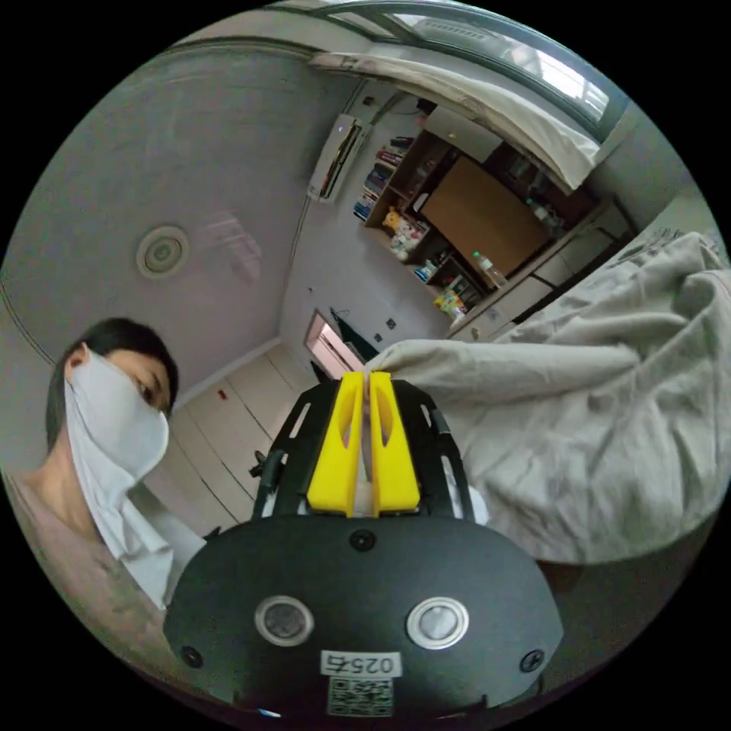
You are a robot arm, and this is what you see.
Which has the larger depth value, pixel <194, 319> or pixel <228, 329>?
pixel <228, 329>

Determine the additional camera distance of pixel <215, 400> over pixel <458, 310>.
1.84 metres

Please report the distance between the lens and pixel <205, 397>.
3.51 metres

Distance between pixel <194, 319> and pixel <205, 397> please
1.81 metres

